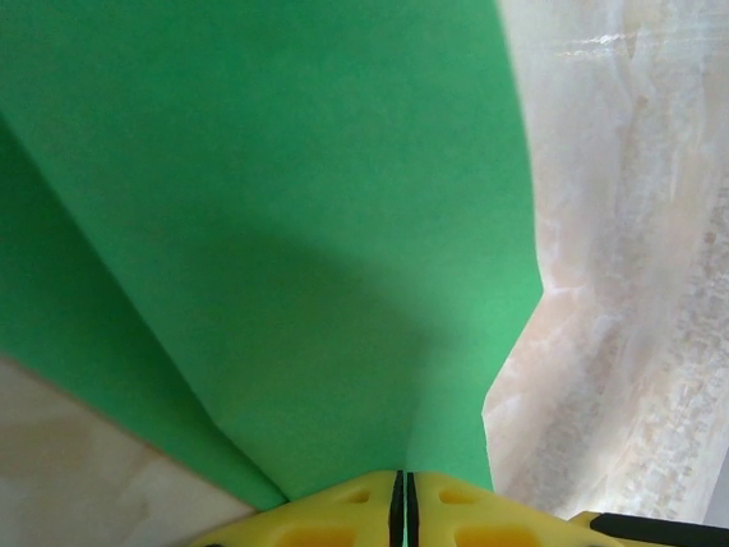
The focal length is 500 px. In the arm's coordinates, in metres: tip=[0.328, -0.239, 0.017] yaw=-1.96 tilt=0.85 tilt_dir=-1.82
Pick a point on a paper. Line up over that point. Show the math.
Paper: pixel (255, 192)
Where the gripper would land: (387, 484)
Offset right in the image ≈ -0.022 m
Offset up in the image ≈ 0.057 m
Image right, in the arm's axes = (cos(yaw), sin(yaw)) = (cos(-1.96), sin(-1.96)) = (-0.379, -0.925)
Image up, in the arm's axes = (-sin(yaw), cos(yaw)) = (0.925, -0.379)
Move = offset right · image right + offset up · image up = -0.022 · (-0.379, -0.925) + 0.057 · (0.925, -0.379) = (0.061, -0.001) m
Goal = tip + move = (0.328, -0.239) + (0.061, -0.001) = (0.389, -0.240) m
Distance to move = √(0.061² + (-0.001)²) = 0.061 m
Already lined up (within 0.02 m)? 0.061 ≥ 0.02, so no
